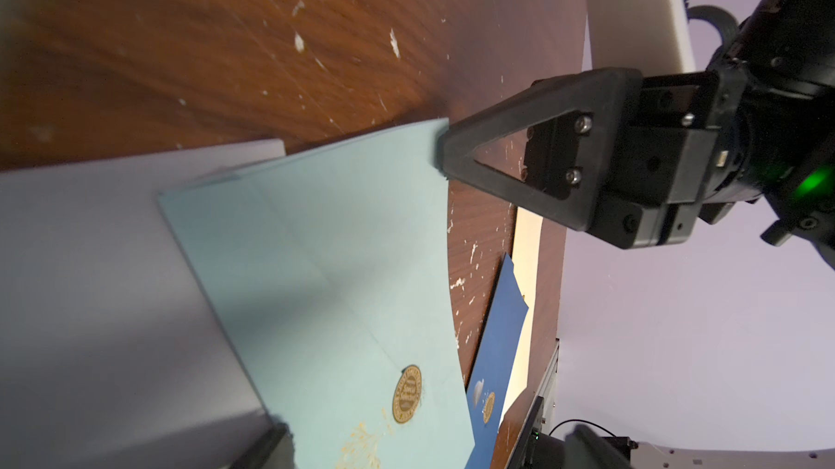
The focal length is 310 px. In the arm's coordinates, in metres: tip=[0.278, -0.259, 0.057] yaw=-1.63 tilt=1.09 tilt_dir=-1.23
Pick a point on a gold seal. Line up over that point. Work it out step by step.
Gold seal: at (407, 394)
Where the gripper would land: (334, 394)
Error right in the image ~ 0.046 m
Error up in the image ~ -0.023 m
Image right, in the arm's axes = (cos(yaw), sin(yaw)) = (cos(-1.63), sin(-1.63)) = (-0.059, -0.998)
Image up, in the arm's axes = (-sin(yaw), cos(yaw)) = (0.998, -0.059)
Move = error right * image right + error up * image up = 0.046 * (-0.059, -0.998) + (-0.023) * (0.998, -0.059) = (-0.026, -0.045) m
New position = tip + move = (0.278, -0.259) + (-0.026, -0.045) = (0.252, -0.304) m
Distance to move = sqrt((-0.026)**2 + (-0.045)**2) = 0.052 m
Lined up to begin with (within 0.02 m)? 0.052 >= 0.02, so no
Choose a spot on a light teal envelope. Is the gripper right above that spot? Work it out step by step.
Light teal envelope: at (328, 264)
Where the gripper would land: (334, 394)
Error right in the image ~ -0.004 m
Error up in the image ~ 0.045 m
Image right, in the arm's axes = (cos(yaw), sin(yaw)) = (cos(-1.63), sin(-1.63)) = (-0.059, -0.998)
Image up, in the arm's axes = (-sin(yaw), cos(yaw)) = (0.998, -0.059)
Move = error right * image right + error up * image up = -0.004 * (-0.059, -0.998) + 0.045 * (0.998, -0.059) = (0.045, 0.001) m
New position = tip + move = (0.278, -0.259) + (0.045, 0.001) = (0.323, -0.258) m
Distance to move = sqrt(0.045**2 + 0.001**2) = 0.045 m
Lined up (within 0.02 m)? 0.045 >= 0.02, so no
